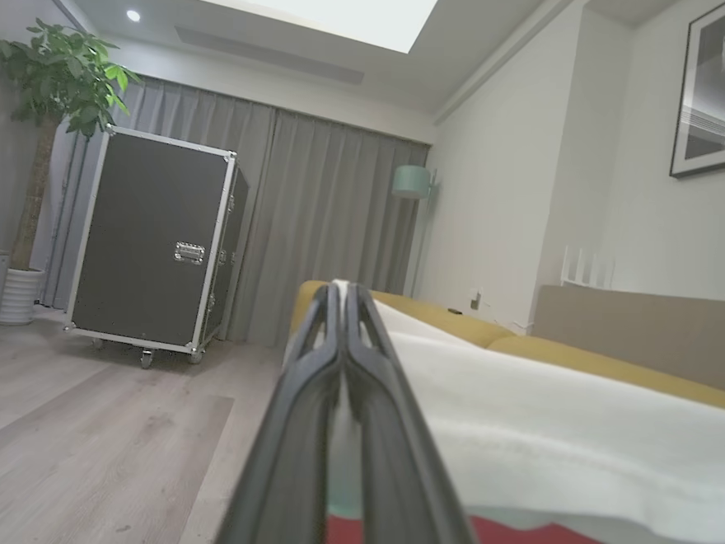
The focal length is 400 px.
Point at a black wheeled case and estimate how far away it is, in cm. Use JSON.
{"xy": [156, 256], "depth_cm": 222.4}
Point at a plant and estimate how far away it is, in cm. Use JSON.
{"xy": [58, 82], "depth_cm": 240.4}
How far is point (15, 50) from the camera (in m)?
2.260
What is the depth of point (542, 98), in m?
1.950
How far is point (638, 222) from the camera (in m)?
1.570
